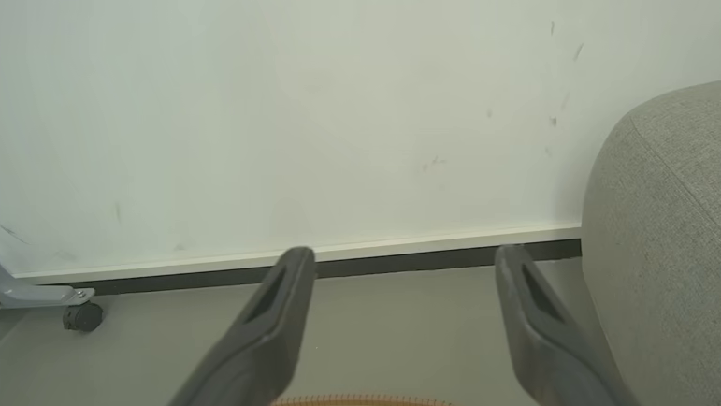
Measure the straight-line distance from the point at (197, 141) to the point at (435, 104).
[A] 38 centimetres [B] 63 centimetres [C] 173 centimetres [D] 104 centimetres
[A]
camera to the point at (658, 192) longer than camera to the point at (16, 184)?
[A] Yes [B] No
[B]
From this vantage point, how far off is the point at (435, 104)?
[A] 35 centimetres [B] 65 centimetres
[B]
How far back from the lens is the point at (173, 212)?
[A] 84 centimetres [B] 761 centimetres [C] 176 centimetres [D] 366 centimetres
[A]
